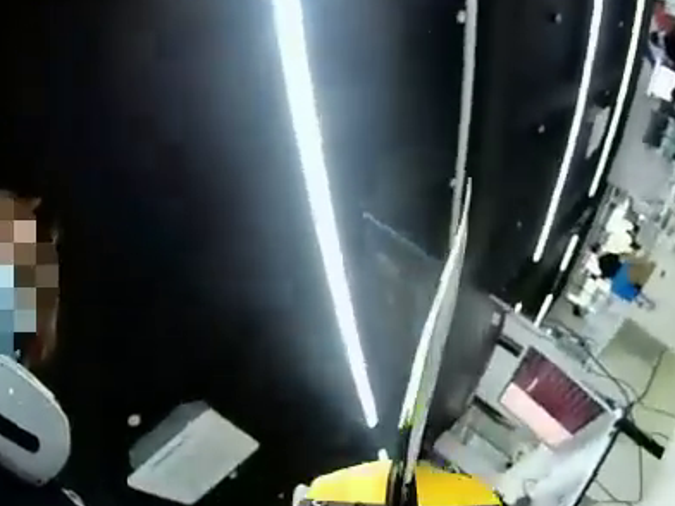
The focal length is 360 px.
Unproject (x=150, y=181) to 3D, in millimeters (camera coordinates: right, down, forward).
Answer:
(-1033, -410, 1776)

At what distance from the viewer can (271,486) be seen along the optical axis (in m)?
3.586

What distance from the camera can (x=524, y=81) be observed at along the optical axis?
127.07 inches

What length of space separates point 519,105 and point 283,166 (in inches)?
108.12

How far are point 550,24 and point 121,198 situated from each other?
14.428 feet

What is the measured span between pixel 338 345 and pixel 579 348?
8.936ft

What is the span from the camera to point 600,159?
14.508 feet

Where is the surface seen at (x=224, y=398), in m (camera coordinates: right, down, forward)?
(-0.955, 1.145, 2.683)

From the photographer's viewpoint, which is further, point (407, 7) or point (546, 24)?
point (546, 24)

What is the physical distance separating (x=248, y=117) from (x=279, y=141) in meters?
0.273

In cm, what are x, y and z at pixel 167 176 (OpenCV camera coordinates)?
(-95.1, -44.0, 183.3)

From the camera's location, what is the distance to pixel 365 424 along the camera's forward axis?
437.6 centimetres

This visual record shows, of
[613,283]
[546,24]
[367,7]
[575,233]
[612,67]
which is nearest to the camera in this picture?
[367,7]

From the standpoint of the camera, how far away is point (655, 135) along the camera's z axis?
327.4 cm

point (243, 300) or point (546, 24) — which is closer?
point (243, 300)

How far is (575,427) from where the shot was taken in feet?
1.979

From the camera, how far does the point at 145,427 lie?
2229 mm

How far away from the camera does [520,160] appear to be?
12.647 feet

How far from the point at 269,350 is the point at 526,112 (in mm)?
3630

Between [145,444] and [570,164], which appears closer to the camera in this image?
[145,444]

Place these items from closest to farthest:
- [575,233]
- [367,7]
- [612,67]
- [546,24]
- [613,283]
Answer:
[367,7] < [613,283] < [546,24] < [612,67] < [575,233]

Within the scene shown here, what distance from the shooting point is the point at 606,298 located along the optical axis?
2565 mm

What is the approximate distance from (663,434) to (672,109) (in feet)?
13.275
